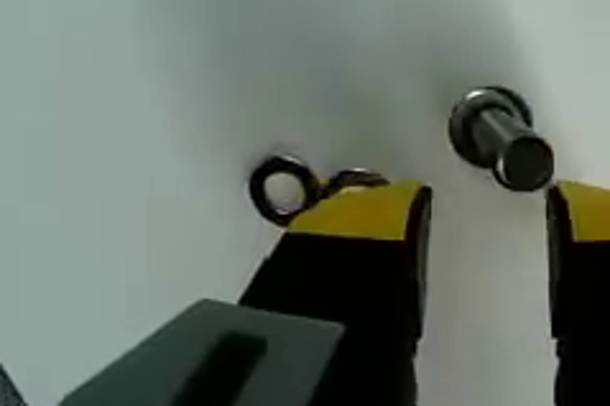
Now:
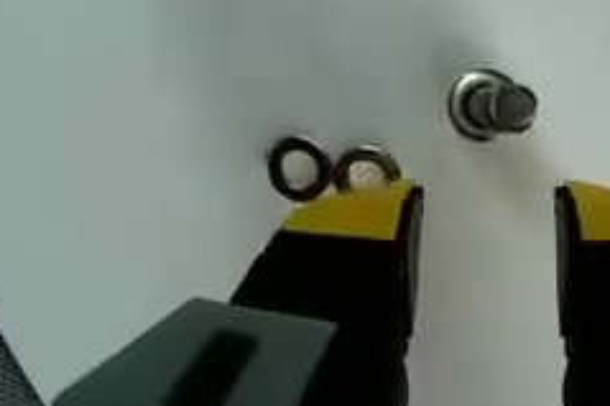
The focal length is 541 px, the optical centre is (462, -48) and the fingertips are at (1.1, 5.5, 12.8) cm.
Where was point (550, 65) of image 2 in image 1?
[564, 71]
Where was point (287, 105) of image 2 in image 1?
[278, 116]
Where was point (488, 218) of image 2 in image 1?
[492, 238]
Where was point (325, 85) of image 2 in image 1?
[314, 96]
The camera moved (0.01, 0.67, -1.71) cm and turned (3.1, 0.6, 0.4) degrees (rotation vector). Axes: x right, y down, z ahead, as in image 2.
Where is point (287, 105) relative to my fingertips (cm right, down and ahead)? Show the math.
In image 1: (278, 116)
Lens distortion: significant, but it mostly cancels in the depth
Corrected for the turn = (278, 116) rotated by (-3.1, -0.6, -0.4) degrees = (270, 151)
Disparity in y = 151 - 105 = 46 px
Pixels from centre = 151 - (-48) = 199 px
Depth = (focal length * move down - pixels from centre * move ahead) / disparity = (541 * 0.67 - 199 * (-1.71)) / 46 = (362.47 - (-340.29)) / 46 = 702.76 / 46 = 15.3 cm
Right of the camera ~ -5.3 cm
Down from the camera ~ 4.6 cm
Offset = (right, down, depth) - fingertips = (-5.3, 4.6, 15.3) - (1.1, 5.5, 12.8) = (-6.4, -0.9, 2.5) cm
Between the fingers? no
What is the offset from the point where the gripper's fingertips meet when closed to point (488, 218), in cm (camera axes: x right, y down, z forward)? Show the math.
In image 1: (492, 238)
Lens distortion: too large to triangulate
Estimated depth ~ 14.1 cm
Right of the camera ~ 0.7 cm
Down from the camera ~ 7.6 cm
Offset = (right, down, depth) - fingertips = (0.7, 7.6, 14.1) - (1.1, 5.5, 12.8) = (-0.4, 2.1, 1.3) cm
Between the fingers? no
